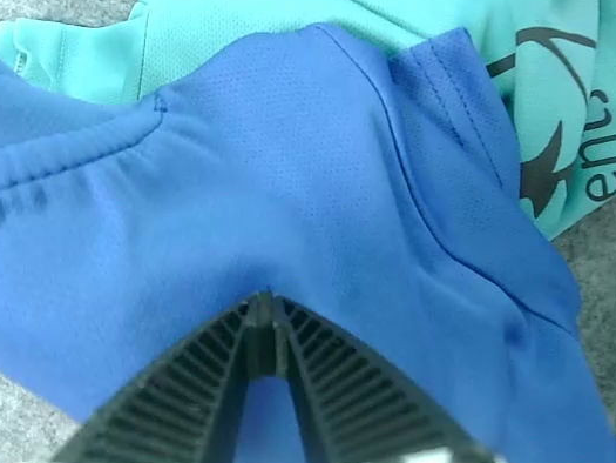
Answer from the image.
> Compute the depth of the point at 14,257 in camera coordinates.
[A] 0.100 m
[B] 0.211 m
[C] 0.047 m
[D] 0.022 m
[A] 0.100 m
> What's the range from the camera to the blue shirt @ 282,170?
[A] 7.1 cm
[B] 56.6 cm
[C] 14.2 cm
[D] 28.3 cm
[C] 14.2 cm
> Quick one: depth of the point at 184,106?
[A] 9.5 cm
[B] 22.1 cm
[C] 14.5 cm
[C] 14.5 cm
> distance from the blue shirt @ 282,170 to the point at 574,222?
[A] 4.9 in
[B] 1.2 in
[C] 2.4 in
[A] 4.9 in
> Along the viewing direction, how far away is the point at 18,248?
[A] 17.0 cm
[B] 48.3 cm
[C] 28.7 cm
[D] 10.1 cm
[D] 10.1 cm
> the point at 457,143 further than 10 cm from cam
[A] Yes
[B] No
[A] Yes
